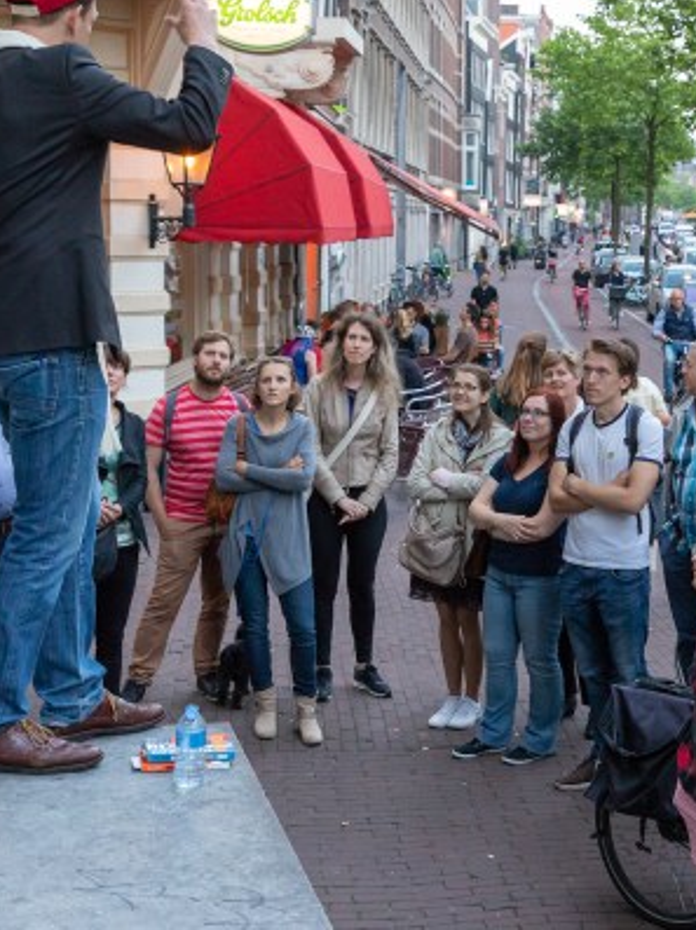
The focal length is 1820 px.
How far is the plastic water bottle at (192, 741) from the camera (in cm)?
414.1
